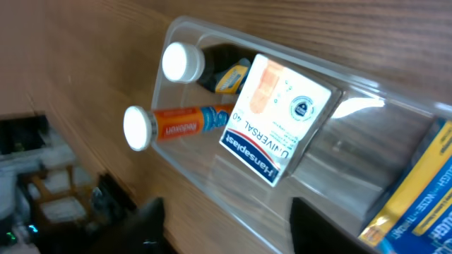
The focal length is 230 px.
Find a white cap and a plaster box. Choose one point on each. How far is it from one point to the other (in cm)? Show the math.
White cap: at (182, 61), depth ≈ 17.4 cm
Plaster box: at (277, 116), depth ≈ 21.0 cm
Offset across the image ≈ 9.0 cm
Depth offset = 21.0 − 17.4 = 3.6 cm
Distance = √(offset across the image² + depth offset²) = √(9.0² + 3.6²) = 9.7 cm
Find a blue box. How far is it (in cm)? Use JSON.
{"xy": [417, 190], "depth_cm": 15.9}
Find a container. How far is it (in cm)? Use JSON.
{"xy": [354, 92], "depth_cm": 20.9}
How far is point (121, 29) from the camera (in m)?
0.42
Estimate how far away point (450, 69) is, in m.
0.17
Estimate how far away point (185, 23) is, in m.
0.32
